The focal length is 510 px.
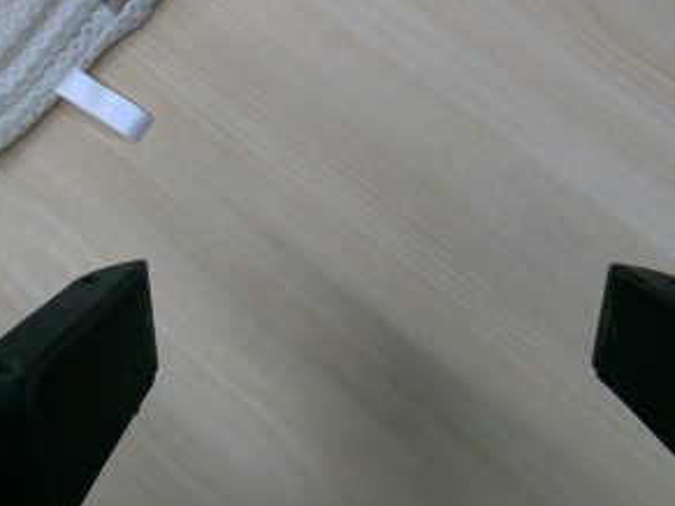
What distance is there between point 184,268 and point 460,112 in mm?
102

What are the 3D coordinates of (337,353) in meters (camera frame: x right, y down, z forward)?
(0.000, 0.031, 0.155)

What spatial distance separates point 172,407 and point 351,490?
6.0 centimetres

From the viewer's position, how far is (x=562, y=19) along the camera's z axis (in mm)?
166

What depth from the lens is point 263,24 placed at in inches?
6.72

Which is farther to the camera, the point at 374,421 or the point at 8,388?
the point at 374,421

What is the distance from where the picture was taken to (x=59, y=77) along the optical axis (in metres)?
0.168

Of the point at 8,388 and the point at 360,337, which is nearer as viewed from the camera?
the point at 8,388

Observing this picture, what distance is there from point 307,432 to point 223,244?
2.51 inches

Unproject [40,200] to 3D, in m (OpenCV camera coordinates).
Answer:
(-0.099, -0.017, 0.166)

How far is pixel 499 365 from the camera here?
152mm

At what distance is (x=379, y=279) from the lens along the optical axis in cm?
15.7

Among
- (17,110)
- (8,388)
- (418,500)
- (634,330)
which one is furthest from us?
(17,110)

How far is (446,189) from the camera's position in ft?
0.526

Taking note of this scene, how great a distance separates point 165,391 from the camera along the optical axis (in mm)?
155

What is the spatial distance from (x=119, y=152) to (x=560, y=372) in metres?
0.157

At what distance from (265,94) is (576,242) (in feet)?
0.362

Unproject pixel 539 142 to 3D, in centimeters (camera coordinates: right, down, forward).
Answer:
(6.4, -3.5, 16.1)

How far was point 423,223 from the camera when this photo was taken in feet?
0.522

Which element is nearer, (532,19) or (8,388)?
(8,388)

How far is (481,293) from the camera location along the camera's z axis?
0.510 feet

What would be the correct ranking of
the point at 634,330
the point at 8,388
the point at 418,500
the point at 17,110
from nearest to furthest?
the point at 8,388
the point at 634,330
the point at 418,500
the point at 17,110

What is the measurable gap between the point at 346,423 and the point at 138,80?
0.133m
